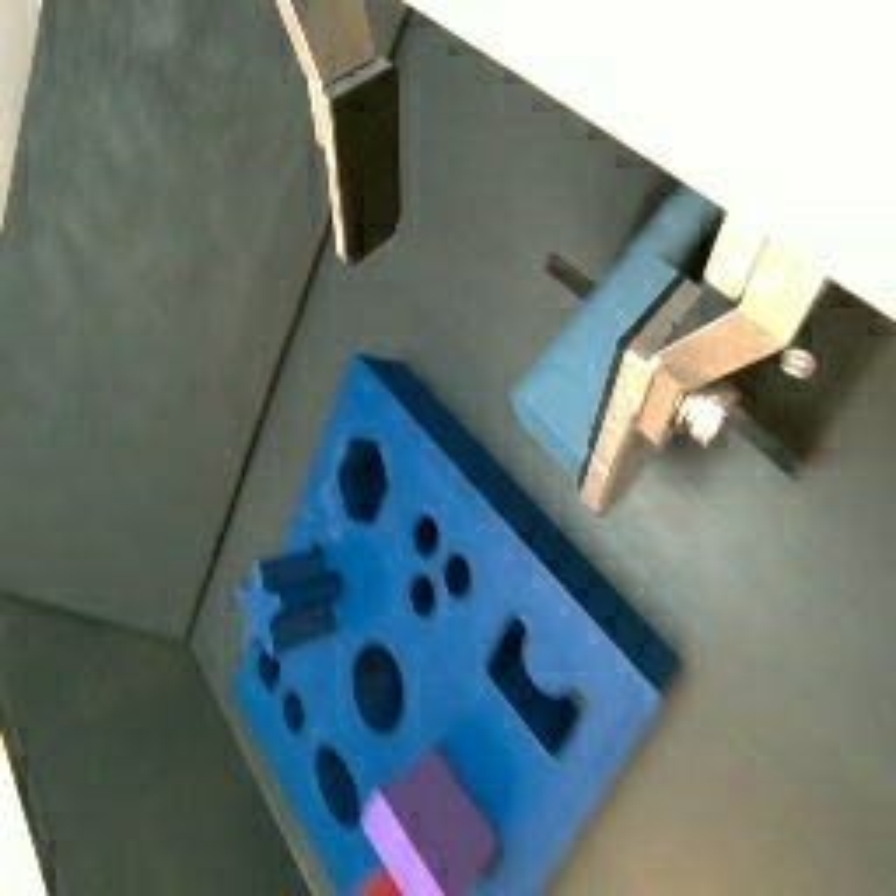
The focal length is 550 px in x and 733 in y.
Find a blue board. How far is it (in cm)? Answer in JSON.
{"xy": [467, 628], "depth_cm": 30.4}
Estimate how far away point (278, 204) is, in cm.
41.3
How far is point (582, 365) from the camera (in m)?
0.217
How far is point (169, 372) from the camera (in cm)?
44.7
